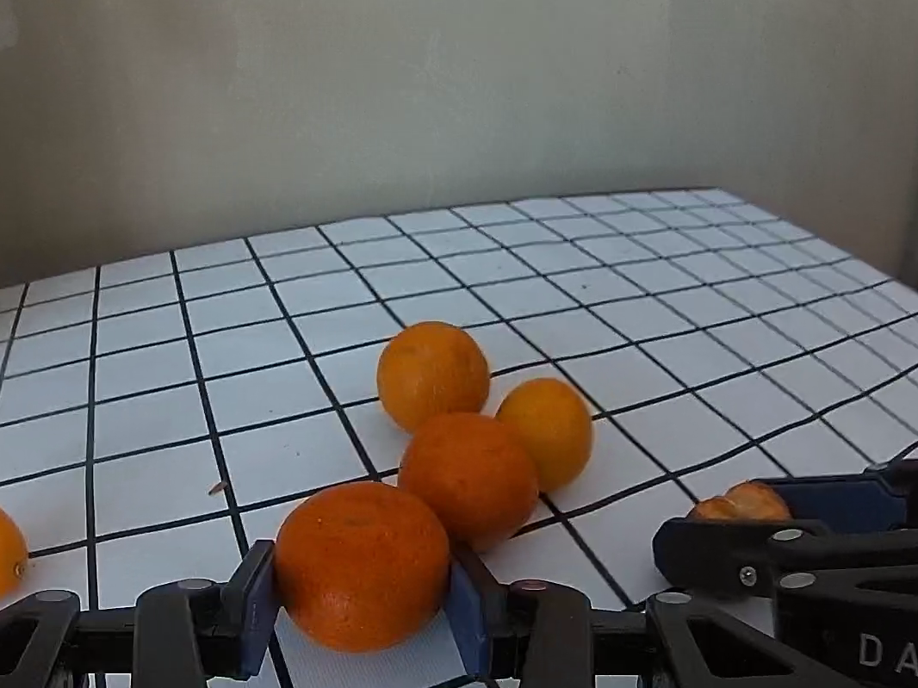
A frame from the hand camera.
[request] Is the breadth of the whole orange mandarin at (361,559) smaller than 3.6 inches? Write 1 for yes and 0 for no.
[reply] 1
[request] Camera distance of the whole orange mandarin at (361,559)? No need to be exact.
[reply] The whole orange mandarin at (361,559) sits 5 inches from the camera.
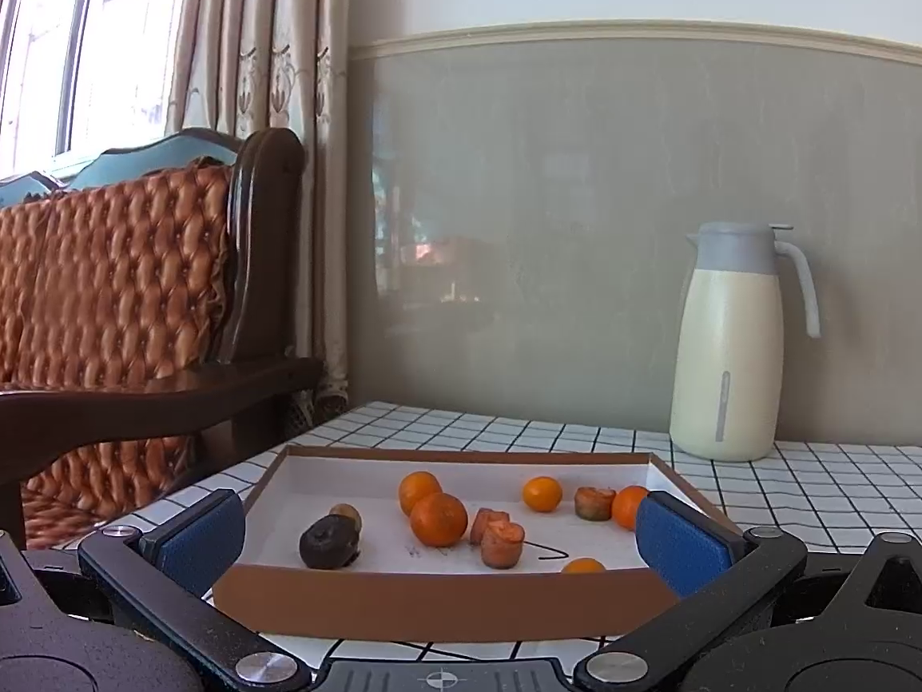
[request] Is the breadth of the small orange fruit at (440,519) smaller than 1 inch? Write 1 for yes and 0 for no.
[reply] 0
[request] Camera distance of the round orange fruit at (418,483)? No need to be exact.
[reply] The round orange fruit at (418,483) sits 18 inches from the camera.
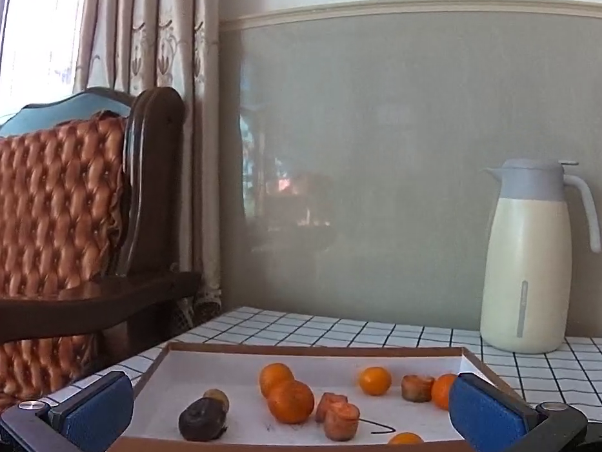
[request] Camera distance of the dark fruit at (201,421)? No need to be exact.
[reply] The dark fruit at (201,421) sits 15 inches from the camera.
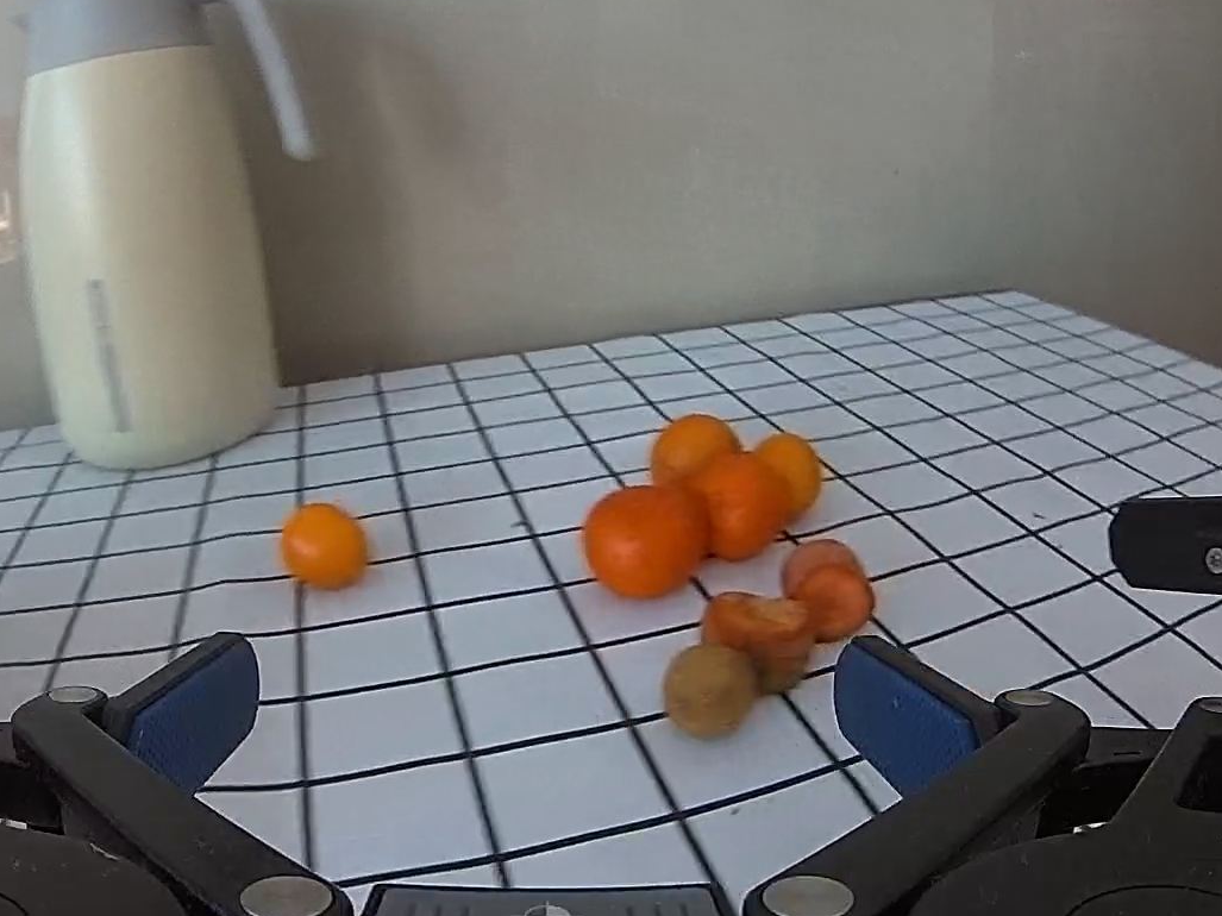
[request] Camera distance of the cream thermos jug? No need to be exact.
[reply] The cream thermos jug sits 16 inches from the camera.
